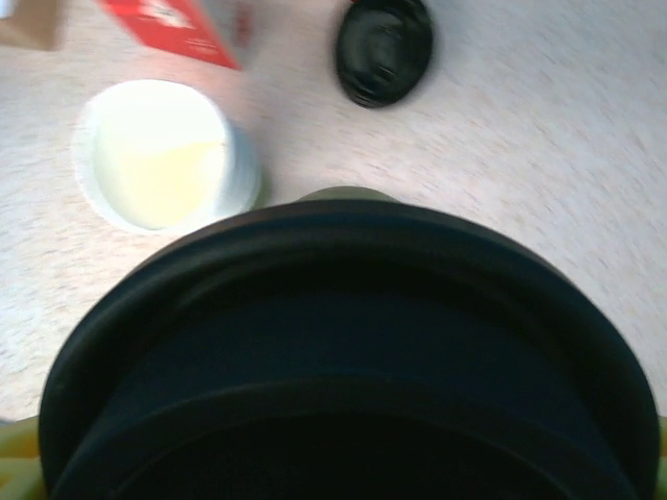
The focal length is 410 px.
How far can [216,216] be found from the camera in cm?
25.3

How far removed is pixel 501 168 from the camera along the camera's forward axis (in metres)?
0.387

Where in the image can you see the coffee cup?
[349, 354]

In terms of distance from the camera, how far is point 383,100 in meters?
0.350

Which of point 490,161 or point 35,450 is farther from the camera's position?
point 490,161

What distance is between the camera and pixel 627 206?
0.380 m

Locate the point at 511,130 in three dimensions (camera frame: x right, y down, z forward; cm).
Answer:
(16.7, -11.7, 38.5)

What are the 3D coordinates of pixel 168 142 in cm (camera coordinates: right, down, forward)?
(-11.9, -8.0, 29.1)

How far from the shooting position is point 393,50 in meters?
0.343

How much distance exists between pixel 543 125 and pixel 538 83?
40mm

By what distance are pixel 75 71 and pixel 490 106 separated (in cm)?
41.5

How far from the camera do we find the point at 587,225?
383 millimetres

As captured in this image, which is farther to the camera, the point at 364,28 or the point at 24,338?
the point at 24,338

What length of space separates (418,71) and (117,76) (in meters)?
0.299

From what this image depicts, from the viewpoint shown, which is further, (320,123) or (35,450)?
(320,123)

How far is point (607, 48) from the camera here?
0.377 metres

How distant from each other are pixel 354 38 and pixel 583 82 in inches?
8.72

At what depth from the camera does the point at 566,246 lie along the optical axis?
385 mm
